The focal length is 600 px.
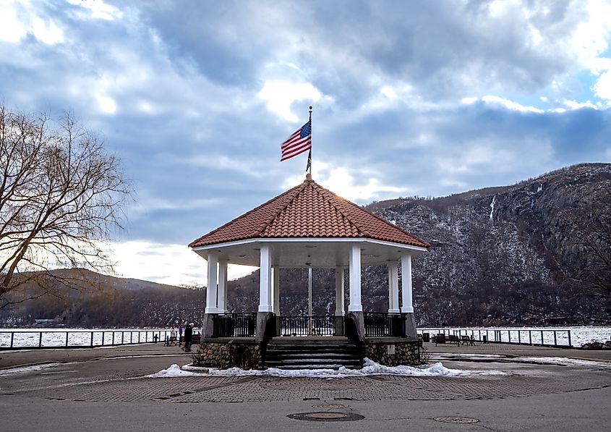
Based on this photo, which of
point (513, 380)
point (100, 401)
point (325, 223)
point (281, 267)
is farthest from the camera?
point (281, 267)

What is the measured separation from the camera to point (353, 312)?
18.3 m

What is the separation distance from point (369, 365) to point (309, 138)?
8762mm

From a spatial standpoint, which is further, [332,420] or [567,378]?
[567,378]

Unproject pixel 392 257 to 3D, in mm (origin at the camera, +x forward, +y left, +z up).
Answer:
(22703, -3299, -1554)

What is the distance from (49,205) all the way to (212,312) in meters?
6.98

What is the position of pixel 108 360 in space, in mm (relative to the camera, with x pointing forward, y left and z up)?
(24391, 7996, -5858)

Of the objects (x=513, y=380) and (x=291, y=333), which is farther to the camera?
(x=291, y=333)

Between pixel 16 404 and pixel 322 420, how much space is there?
5.90m

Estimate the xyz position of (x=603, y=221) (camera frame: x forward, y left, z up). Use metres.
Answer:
(36.62, -18.12, -0.35)

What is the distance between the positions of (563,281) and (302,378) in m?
20.6

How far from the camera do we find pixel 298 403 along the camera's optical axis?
10.6 meters

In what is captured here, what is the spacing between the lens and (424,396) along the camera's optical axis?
1157 centimetres

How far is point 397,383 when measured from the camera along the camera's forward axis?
14.0 m

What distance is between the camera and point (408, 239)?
20.3 metres

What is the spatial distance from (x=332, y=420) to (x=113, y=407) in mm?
4012

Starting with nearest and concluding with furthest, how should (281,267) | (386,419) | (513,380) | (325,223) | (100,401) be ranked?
(386,419) → (100,401) → (513,380) → (325,223) → (281,267)

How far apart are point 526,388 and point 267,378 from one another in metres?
6.29

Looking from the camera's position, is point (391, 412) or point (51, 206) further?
point (51, 206)

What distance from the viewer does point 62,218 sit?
21453mm

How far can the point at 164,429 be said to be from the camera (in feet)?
26.0

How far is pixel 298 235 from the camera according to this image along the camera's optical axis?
18.3 meters

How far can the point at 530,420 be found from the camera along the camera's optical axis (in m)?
8.52
